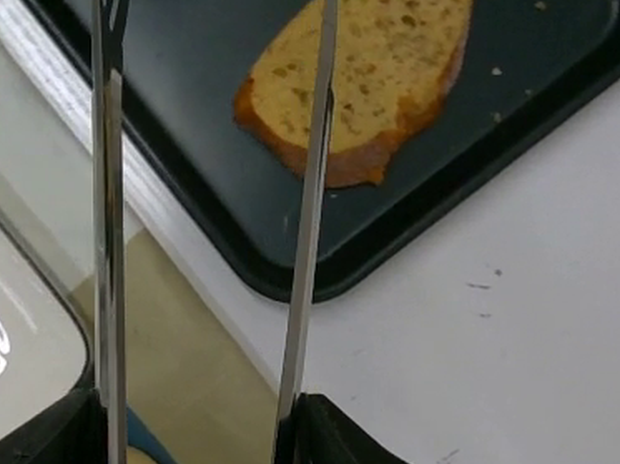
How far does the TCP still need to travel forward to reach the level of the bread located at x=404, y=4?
20.5 centimetres.
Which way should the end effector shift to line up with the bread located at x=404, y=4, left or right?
Right.
